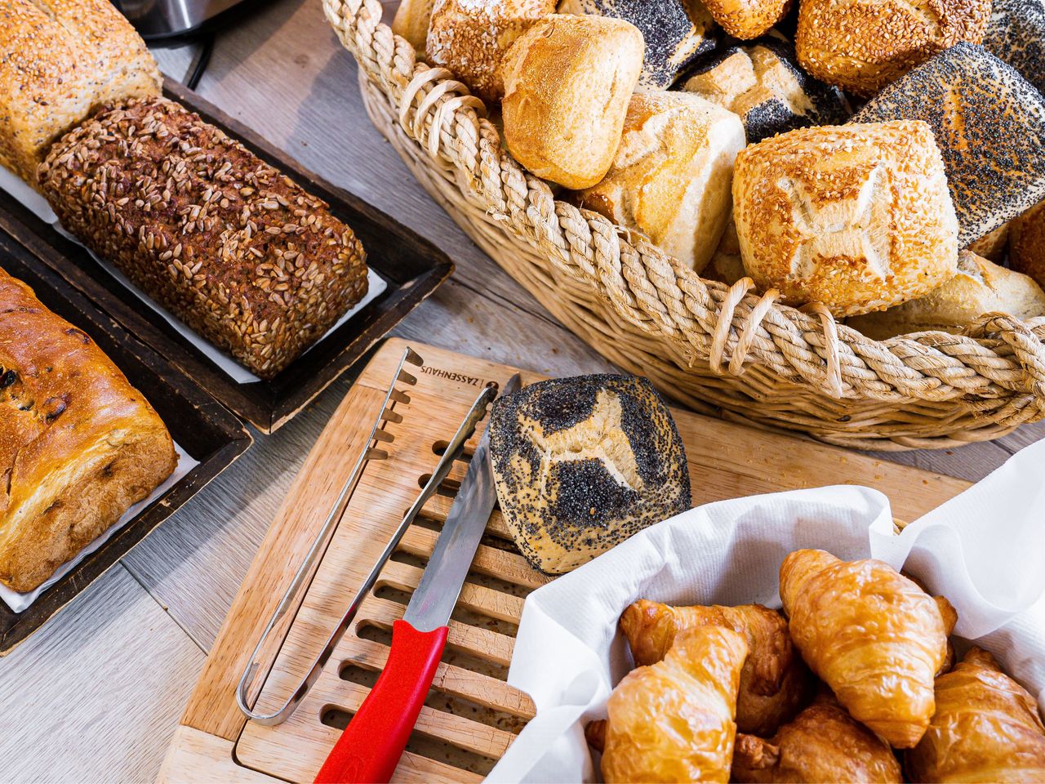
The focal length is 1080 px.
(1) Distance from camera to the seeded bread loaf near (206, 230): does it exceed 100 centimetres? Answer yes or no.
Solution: No
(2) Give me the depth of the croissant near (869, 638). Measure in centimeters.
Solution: Approximately 37.6 centimetres
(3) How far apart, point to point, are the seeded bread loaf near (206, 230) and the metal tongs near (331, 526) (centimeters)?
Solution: Approximately 16.3 centimetres
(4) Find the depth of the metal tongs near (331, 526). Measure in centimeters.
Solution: Approximately 51.2 centimetres
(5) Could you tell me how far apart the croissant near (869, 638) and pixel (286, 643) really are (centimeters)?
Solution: Approximately 25.2 centimetres
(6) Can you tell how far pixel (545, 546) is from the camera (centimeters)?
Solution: Approximately 47.2 centimetres
